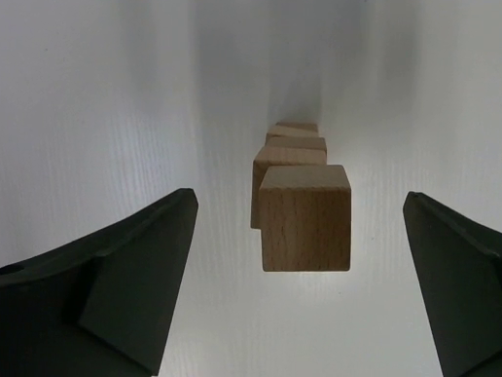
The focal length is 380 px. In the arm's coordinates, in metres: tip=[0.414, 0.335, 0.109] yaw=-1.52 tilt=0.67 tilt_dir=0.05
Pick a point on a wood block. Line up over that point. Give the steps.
Wood block: pixel (304, 199)
Spot straight below the gripper: (296, 203)
Gap right in the picture ≈ 0.002 m
Gap up in the picture ≈ 0.005 m
Picture right, in the arm's axes = (cos(yaw), sin(yaw)) = (cos(-1.52), sin(-1.52)) = (0.051, -0.999)
Picture up, in the arm's axes = (-sin(yaw), cos(yaw)) = (0.999, 0.051)
Move = gap right · picture right + gap up · picture up = 0.002 · (0.051, -0.999) + 0.005 · (0.999, 0.051) = (0.005, -0.002) m
Goal = tip + move = (0.414, 0.335) + (0.005, -0.002) = (0.419, 0.333) m
Length of the move = √(0.005² + (-0.002)²) = 0.005 m
Already lined up (within 0.02 m)? 0.005 < 0.02, so yes
